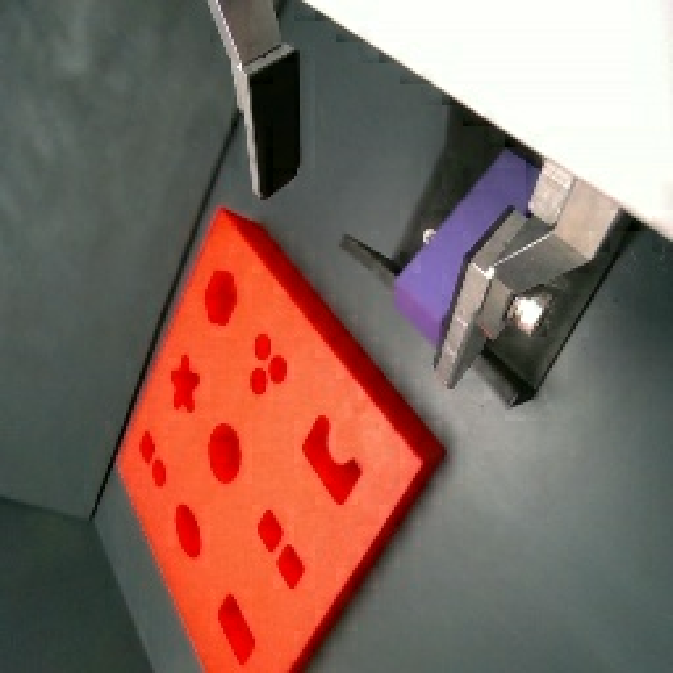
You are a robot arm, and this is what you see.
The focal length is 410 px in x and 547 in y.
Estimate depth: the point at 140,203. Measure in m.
about 0.417 metres
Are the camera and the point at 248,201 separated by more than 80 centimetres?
no
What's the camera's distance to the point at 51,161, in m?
about 0.392 metres
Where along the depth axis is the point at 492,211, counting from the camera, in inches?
about 9.2 inches
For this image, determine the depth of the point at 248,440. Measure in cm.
about 31.9 centimetres
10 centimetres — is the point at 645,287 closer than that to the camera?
no
